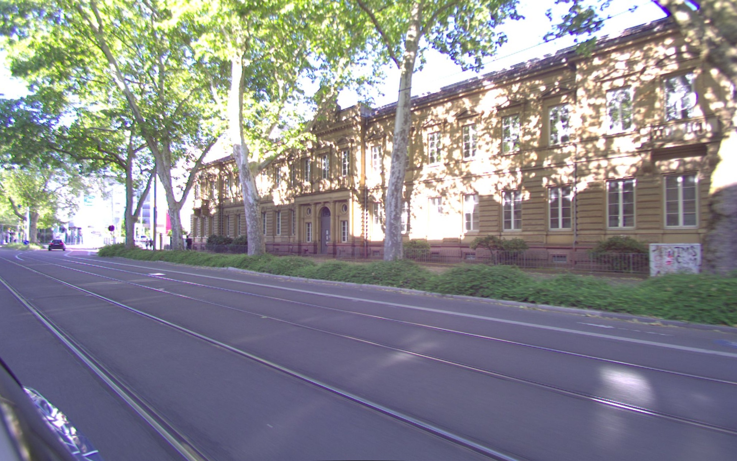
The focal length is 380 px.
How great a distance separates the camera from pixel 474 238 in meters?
22.9

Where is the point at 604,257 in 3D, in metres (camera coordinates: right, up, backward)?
(9.99, -1.14, -15.81)

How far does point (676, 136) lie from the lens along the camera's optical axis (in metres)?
15.6

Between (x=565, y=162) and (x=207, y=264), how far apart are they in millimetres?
19717

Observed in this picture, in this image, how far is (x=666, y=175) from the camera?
1663cm

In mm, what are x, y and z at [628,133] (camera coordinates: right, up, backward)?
(12020, 4221, -17297)

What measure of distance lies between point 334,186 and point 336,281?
17.0m

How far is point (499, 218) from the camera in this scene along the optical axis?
21846mm

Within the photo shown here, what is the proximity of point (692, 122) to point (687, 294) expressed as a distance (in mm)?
11836

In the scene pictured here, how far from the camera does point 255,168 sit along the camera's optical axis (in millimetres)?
20418

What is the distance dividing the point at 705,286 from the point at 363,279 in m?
8.72

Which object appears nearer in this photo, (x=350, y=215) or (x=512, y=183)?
(x=512, y=183)

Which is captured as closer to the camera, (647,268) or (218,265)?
(647,268)

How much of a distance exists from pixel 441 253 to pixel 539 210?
638 centimetres

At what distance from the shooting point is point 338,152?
3019 centimetres

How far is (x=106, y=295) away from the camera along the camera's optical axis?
1023 cm

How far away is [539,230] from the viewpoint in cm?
2025

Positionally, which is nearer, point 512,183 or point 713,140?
point 713,140

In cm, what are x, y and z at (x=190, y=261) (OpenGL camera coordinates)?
(-1032, -186, -2297)

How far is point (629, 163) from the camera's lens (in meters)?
17.3

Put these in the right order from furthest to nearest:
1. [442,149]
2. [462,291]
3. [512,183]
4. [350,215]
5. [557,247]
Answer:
[350,215], [442,149], [512,183], [557,247], [462,291]

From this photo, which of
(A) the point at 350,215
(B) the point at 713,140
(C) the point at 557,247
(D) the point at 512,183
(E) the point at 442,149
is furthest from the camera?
(A) the point at 350,215

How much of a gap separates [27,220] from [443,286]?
8212cm
